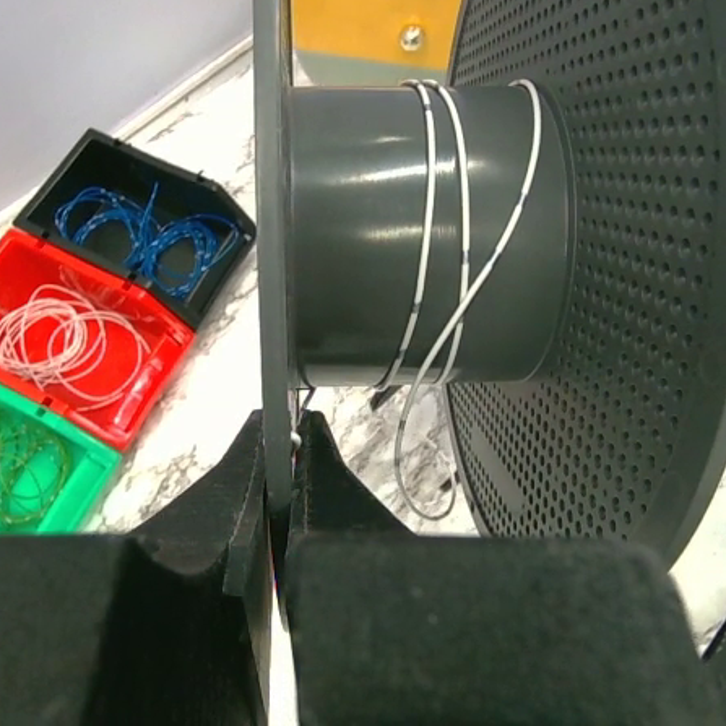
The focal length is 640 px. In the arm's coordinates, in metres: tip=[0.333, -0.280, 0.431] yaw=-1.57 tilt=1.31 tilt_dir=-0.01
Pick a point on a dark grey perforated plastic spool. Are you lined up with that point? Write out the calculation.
Dark grey perforated plastic spool: at (650, 39)
Spot straight below the gripper: (290, 424)
Offset right in the picture ≈ 0.066 m
Offset up in the picture ≈ 0.054 m
Picture right, in the arm's axes = (cos(yaw), sin(yaw)) = (cos(-1.57), sin(-1.57)) = (0.001, -1.000)
Picture up, in the arm's axes = (-sin(yaw), cos(yaw)) = (1.000, 0.001)
Move = offset right * picture right + offset up * picture up = 0.066 * (0.001, -1.000) + 0.054 * (1.000, 0.001) = (0.054, -0.066) m
Target = tip + move = (0.333, -0.280) + (0.054, -0.066) = (0.387, -0.346) m
Distance to move = sqrt(0.054^2 + (-0.066)^2) = 0.085 m
Lined up (within 0.02 m)? 0.085 >= 0.02, so no
